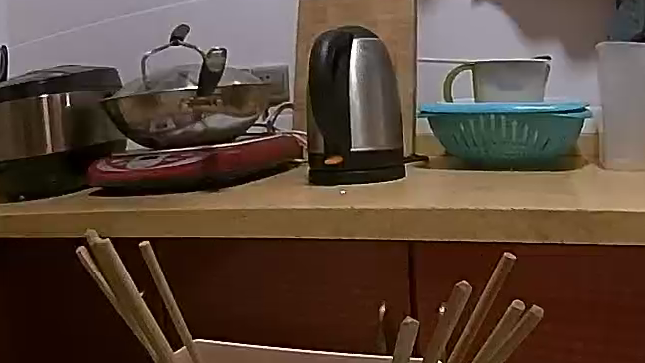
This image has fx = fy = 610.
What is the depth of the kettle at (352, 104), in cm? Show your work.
Actual size ≈ 13.6 cm
Edge pixels: (308, 106), (399, 103)
Size in pixels = sqrt((399 - 308)^2 + (106 - 103)^2) = 91 px
Distance from the camera = focal length * actual size / size in pixels = 610 * 13.6 / 91 = 91.2 cm
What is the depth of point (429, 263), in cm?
71.1
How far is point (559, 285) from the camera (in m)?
0.68
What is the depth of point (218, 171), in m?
0.90
